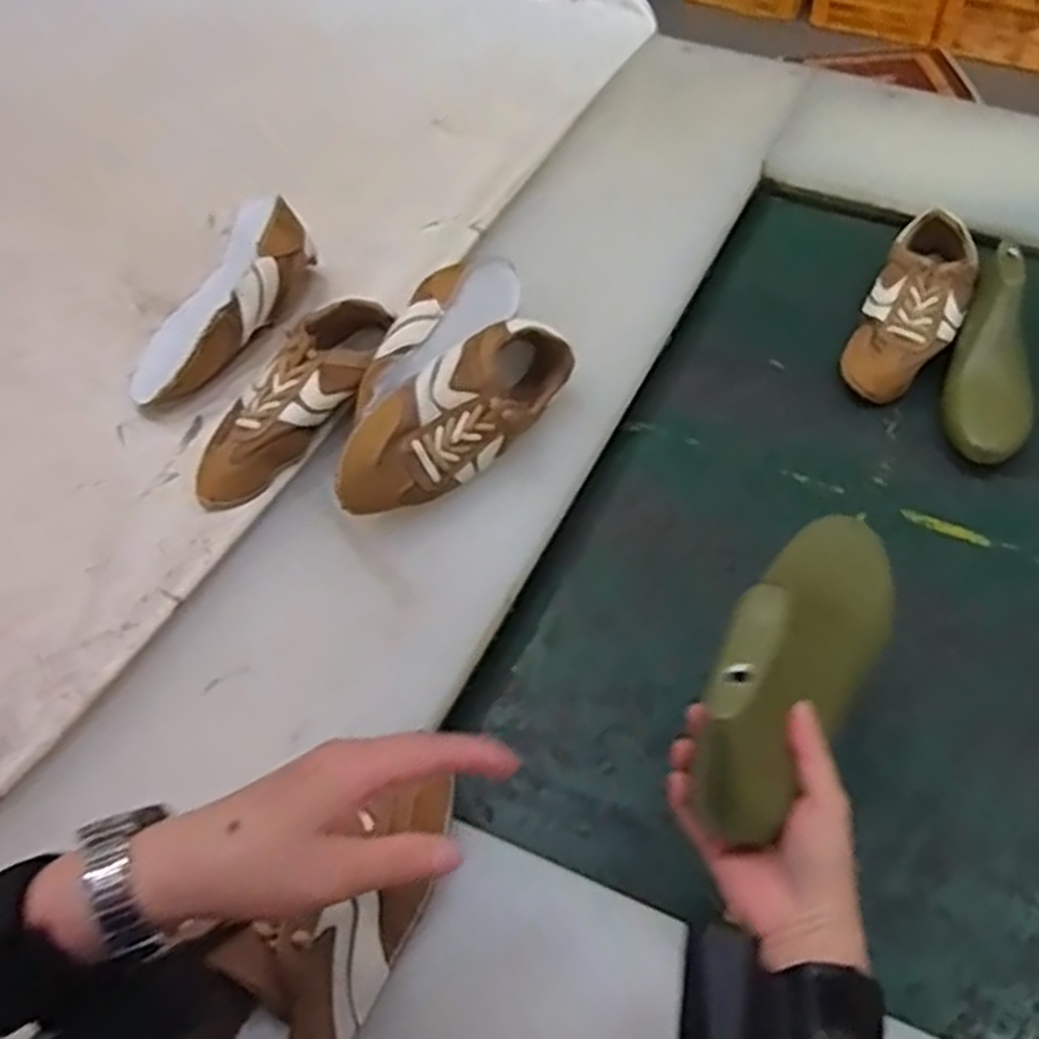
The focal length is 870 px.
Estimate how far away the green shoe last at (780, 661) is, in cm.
52.0
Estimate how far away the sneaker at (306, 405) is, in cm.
76.9
